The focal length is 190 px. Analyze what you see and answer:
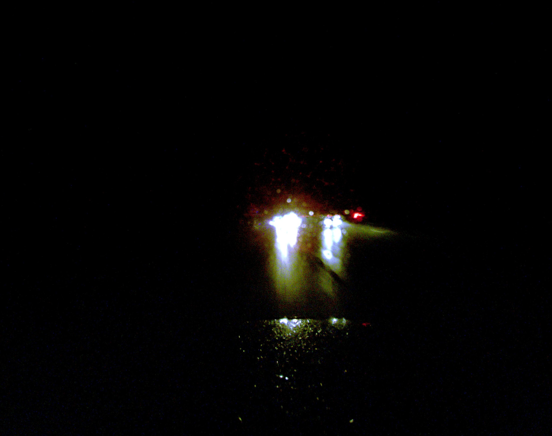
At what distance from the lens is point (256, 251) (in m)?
9.44

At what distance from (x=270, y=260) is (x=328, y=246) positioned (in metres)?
4.16

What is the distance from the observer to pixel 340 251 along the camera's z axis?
350 inches

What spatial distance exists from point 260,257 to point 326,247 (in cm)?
384

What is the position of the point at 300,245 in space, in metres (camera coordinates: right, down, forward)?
(1.36, 1.45, 11.16)

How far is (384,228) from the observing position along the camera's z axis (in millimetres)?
18516

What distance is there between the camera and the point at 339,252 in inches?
339

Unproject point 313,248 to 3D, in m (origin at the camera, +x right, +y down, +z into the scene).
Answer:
(1.81, 1.43, 9.75)

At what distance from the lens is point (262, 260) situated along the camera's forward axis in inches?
293

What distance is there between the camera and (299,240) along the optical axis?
13.3 m

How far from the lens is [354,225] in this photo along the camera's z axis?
81.3 feet

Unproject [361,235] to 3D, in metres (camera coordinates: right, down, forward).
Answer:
(6.82, 1.24, 15.69)

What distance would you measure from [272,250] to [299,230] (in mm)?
13361

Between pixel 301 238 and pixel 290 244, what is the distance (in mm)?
3198

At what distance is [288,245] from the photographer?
36.4 ft

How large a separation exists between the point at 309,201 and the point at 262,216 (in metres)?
63.4

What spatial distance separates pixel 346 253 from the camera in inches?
336
